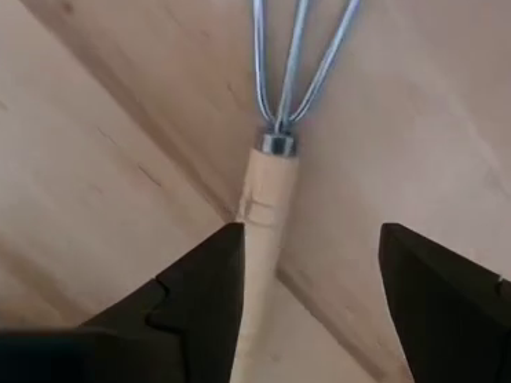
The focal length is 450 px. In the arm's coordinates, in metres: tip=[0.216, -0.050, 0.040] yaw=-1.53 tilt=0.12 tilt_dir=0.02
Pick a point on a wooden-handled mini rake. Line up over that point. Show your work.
Wooden-handled mini rake: pixel (273, 166)
Where the gripper would land: (303, 188)
Error right in the picture: about -0.011 m
Error up in the picture: about 0.011 m
Picture right, in the arm's axes = (cos(yaw), sin(yaw)) = (cos(-1.53), sin(-1.53)) = (0.041, -0.999)
Picture up, in the arm's axes = (-sin(yaw), cos(yaw)) = (0.999, 0.041)
Move = error right * picture right + error up * picture up = -0.011 * (0.041, -0.999) + 0.011 * (0.999, 0.041) = (0.011, 0.011) m
Target = tip + move = (0.216, -0.050) + (0.011, 0.011) = (0.227, -0.039) m
Length of the move = sqrt(0.011^2 + 0.011^2) = 0.016 m
Lined up to begin with (within 0.02 m)? 0.016 < 0.02, so yes
